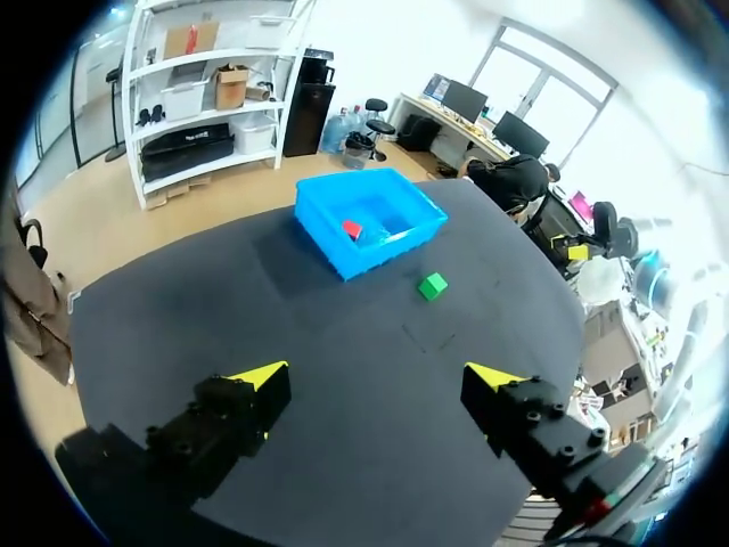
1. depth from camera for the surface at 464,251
0.50 metres or so.
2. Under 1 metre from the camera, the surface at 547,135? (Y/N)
N
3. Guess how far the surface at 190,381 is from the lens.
The camera is 0.19 metres from the surface at 190,381.
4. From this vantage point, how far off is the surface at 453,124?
Around 1.92 metres.
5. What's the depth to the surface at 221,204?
Roughly 1.25 metres.
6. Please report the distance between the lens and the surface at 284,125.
Roughly 1.39 metres from the viewpoint.
